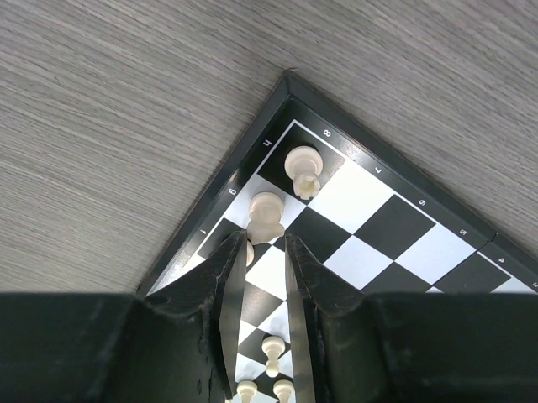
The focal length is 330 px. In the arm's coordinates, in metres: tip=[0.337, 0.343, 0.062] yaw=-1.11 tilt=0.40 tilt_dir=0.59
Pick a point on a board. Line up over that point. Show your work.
Board: pixel (382, 226)
Where the gripper would land: (264, 234)
Error right in the picture ≈ 0.061 m
Error up in the picture ≈ -0.008 m (as if seen from straight overhead; perspective puts the point's pixel above the landing spot)
Picture right, in the arm's axes = (cos(yaw), sin(yaw)) = (cos(-1.11), sin(-1.11)) = (0.445, -0.896)
Picture up, in the arm's axes = (-sin(yaw), cos(yaw)) = (0.896, 0.445)
Move = error right × picture right + error up × picture up = 0.061 × (0.445, -0.896) + (-0.008) × (0.896, 0.445) = (0.020, -0.058) m
New position = tip + move = (0.337, 0.343) + (0.020, -0.058) = (0.357, 0.285) m
Length of the move = √(0.020² + (-0.058)²) = 0.061 m
Lined up to begin with (within 0.02 m)? 0.061 ≥ 0.02, so no
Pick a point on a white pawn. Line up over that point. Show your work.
White pawn: pixel (273, 346)
Where the gripper would land: (264, 234)
Error right in the picture ≈ 0.004 m
Error up in the picture ≈ -0.104 m
Picture right, in the arm's axes = (cos(yaw), sin(yaw)) = (cos(-1.11), sin(-1.11)) = (0.445, -0.896)
Picture up, in the arm's axes = (-sin(yaw), cos(yaw)) = (0.896, 0.445)
Move = error right × picture right + error up × picture up = 0.004 × (0.445, -0.896) + (-0.104) × (0.896, 0.445) = (-0.091, -0.050) m
New position = tip + move = (0.337, 0.343) + (-0.091, -0.050) = (0.246, 0.293) m
Length of the move = √((-0.091)² + (-0.050)²) = 0.104 m
Lined up to begin with (within 0.02 m)? 0.104 ≥ 0.02, so no
